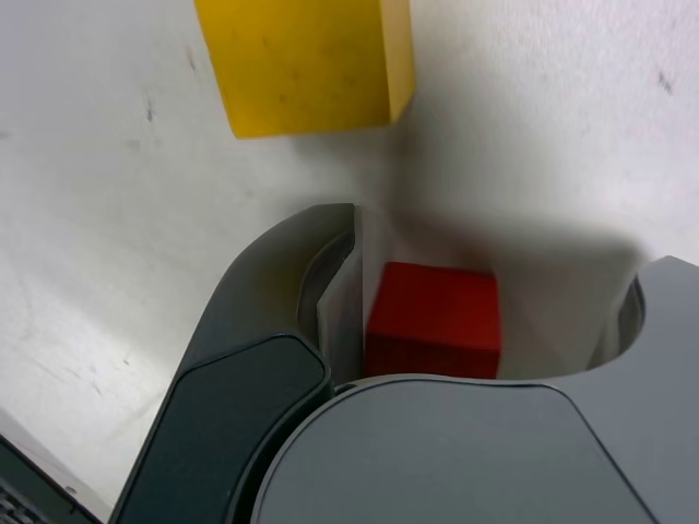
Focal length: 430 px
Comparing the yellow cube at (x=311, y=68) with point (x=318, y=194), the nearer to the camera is the yellow cube at (x=311, y=68).
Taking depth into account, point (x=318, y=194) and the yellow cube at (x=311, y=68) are 58 mm apart.
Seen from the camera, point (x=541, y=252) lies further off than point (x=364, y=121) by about 45 mm.
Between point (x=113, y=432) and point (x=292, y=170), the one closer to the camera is point (x=292, y=170).
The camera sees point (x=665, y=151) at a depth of 112 mm.
